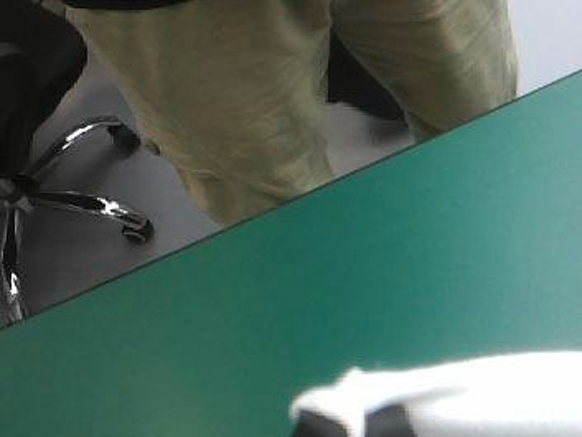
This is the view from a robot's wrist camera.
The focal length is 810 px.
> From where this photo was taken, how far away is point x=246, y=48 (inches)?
around 27.3 in
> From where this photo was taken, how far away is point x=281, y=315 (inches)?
around 19.5 in
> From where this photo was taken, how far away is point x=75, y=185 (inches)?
around 76.2 in
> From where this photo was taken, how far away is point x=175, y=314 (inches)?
around 20.8 in
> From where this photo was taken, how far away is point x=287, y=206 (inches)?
around 21.4 in
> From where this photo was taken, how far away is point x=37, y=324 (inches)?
around 22.4 in
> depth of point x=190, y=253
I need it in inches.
around 21.8 in
